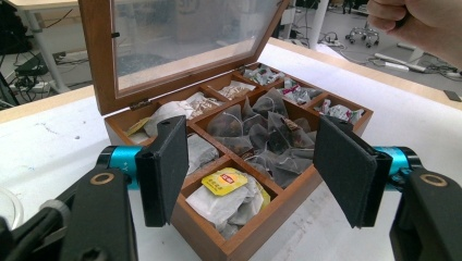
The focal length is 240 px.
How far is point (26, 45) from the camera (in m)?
2.06
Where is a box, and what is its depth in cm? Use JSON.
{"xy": [166, 57], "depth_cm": 25.4}
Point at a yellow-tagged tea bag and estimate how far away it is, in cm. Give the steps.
Location: (227, 179)
Edges: (209, 188), (241, 173)
Apparent size = √((241 − 209)² + (188 − 173)²) = 35 px
Real size ≈ 3.1 cm
Depth = focal length × real size / apparent size = 240 × 3.1 / 35 = 21.3 cm
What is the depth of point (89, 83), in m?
1.75
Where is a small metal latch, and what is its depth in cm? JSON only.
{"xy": [145, 102], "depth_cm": 28.0}
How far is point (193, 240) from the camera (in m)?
0.19
